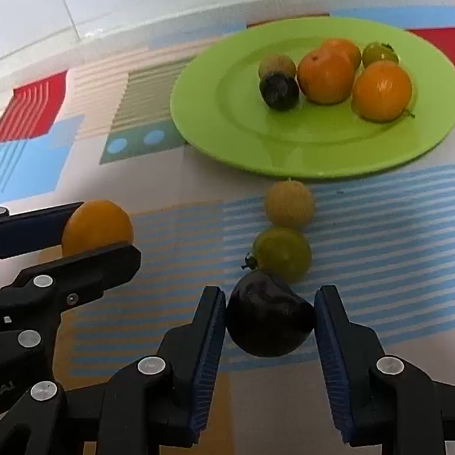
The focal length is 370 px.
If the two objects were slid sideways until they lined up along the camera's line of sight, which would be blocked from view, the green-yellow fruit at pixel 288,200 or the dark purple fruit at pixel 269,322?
the green-yellow fruit
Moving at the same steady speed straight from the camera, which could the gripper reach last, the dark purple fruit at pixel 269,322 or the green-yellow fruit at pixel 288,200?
the green-yellow fruit
